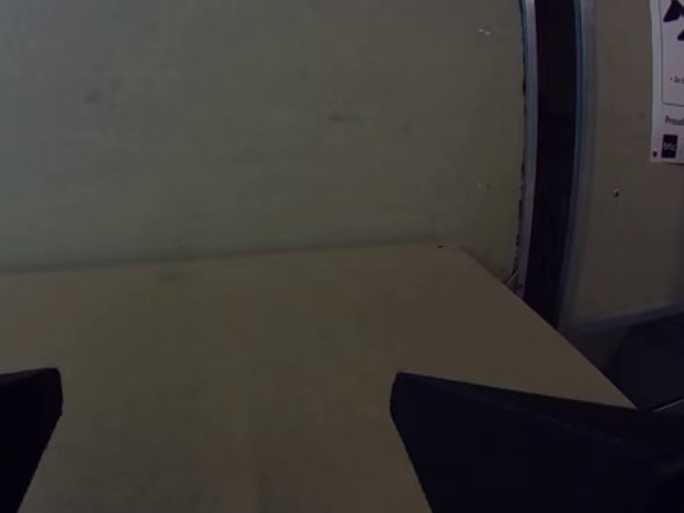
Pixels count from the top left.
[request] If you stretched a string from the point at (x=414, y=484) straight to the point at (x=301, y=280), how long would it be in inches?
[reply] 10.8 in
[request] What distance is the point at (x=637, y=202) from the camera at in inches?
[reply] 26.1 in
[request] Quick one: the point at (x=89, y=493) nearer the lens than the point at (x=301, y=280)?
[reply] Yes
